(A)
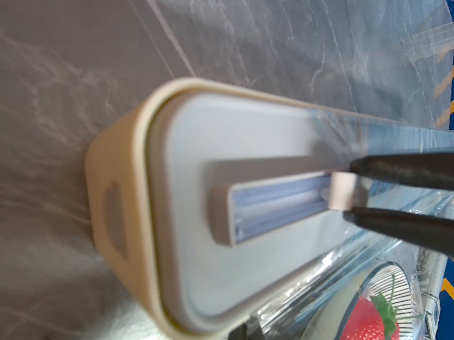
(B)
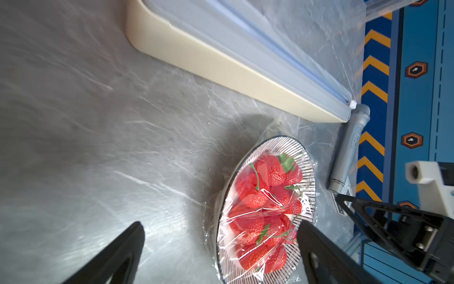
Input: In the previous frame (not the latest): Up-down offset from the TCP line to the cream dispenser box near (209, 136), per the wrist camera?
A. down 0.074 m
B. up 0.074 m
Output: B
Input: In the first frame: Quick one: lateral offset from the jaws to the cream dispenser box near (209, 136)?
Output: left 0.009 m
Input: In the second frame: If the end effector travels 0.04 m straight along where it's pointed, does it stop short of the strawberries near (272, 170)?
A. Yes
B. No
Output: A
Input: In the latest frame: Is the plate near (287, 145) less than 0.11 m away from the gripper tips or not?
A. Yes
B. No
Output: B
